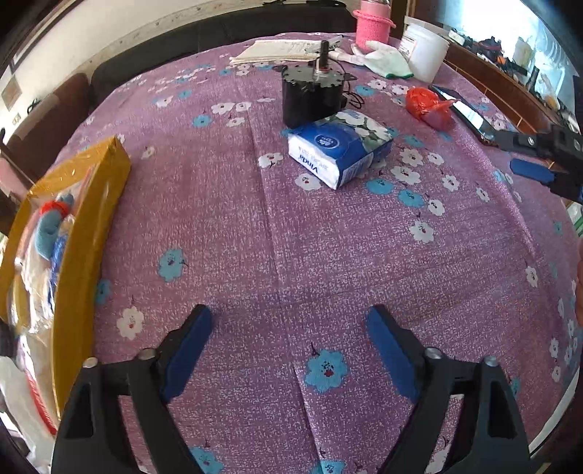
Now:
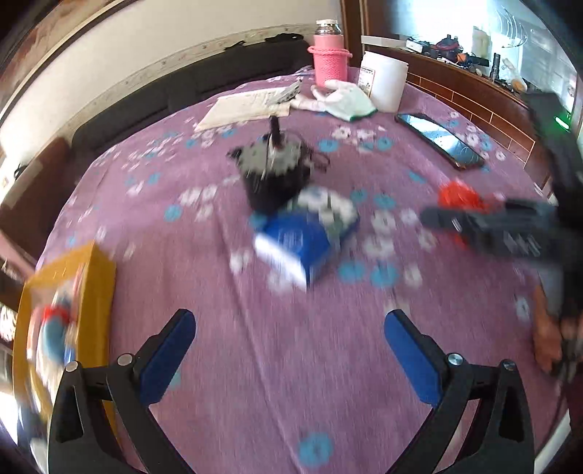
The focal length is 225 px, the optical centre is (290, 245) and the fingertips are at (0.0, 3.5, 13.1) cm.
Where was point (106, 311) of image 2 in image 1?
[112, 202]
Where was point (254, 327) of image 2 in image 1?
[276, 217]
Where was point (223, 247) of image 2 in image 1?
[253, 148]
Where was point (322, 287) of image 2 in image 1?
[350, 193]
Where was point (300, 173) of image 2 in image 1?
[339, 98]
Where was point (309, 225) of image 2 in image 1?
[346, 134]
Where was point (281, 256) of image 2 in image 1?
[316, 153]
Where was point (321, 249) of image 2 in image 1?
[356, 157]
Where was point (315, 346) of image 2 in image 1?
[339, 244]
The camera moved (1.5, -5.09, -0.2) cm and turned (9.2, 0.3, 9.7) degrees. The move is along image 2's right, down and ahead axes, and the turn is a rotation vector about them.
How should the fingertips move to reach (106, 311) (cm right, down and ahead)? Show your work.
Match in image 1: (112, 202)
Lens distortion: too large to triangulate
Depth ≈ 15.8 cm
Right of the camera ≈ -18.2 cm
Down from the camera ≈ 6.5 cm
Offset = (right, down, depth) − fingertips = (-18.2, 6.5, 15.8) − (0.0, 3.5, 13.1) = (-18.2, 3.0, 2.7) cm
Would closing now pinch that exact spot? no
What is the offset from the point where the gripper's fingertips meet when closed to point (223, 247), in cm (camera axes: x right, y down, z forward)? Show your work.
Match in image 1: (253, 148)
Lens distortion: too large to triangulate
Depth ≈ 19.7 cm
Right of the camera = (x − centre x) × depth / focal length = (223 − 290) × 19.7 / 225 = -5.9 cm
Down from the camera = (y − centre y) × depth / focal length = (247 − 245) × 19.7 / 225 = 0.2 cm
Offset = (right, down, depth) − fingertips = (-5.9, 0.2, 19.7) − (0.0, 3.5, 13.1) = (-5.9, -3.3, 6.6) cm
Would closing now pinch that exact spot? no
